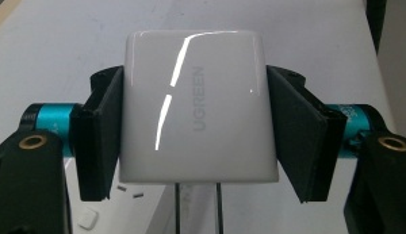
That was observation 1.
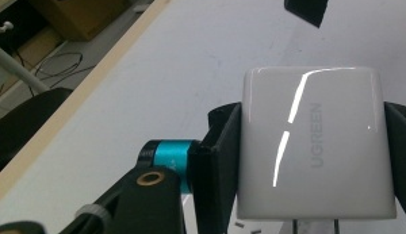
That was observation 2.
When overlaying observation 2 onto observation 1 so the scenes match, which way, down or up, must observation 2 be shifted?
Up

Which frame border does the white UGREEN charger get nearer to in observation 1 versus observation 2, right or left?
Left

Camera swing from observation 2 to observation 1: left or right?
Right

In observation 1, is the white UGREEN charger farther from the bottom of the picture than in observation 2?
Yes

